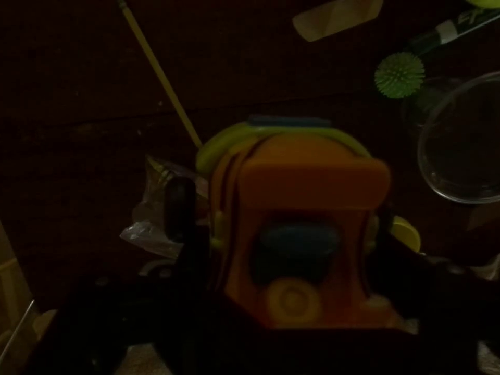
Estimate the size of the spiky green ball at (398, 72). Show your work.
True size: about 4.0 cm
Edges: (389, 55), (410, 96)
Size in pixels = sqrt((410 - 389)^2 + (96 - 55)^2) = 46 px
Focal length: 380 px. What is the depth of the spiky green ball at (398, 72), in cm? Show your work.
Distance = focal length * true size / size in pixels = 380 * 4.0 / 46 = 33.0 cm
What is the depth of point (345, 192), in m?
0.119
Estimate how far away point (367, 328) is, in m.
0.095
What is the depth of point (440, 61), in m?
0.342
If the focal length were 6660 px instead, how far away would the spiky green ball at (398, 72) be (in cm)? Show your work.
Distance = focal length * true size / size in pixels = 6660 * 4.0 / 46 = 579.1 cm
